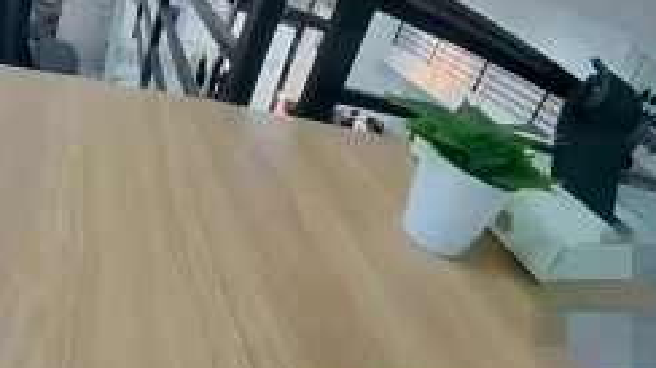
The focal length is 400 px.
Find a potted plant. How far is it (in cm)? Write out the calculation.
Location: (477, 162)
Opposite edges: (414, 179), (537, 169)
Apparent size = √((537 − 414)² + (179 − 169)²) = 123 px
True size ≈ 12.1 cm
Distance = focal length × true size ÷ apparent size = 400 × 12.1 ÷ 123 = 39.3 cm
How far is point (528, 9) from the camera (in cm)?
619.4
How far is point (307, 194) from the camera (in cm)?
40.7
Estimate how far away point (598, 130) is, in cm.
100.8
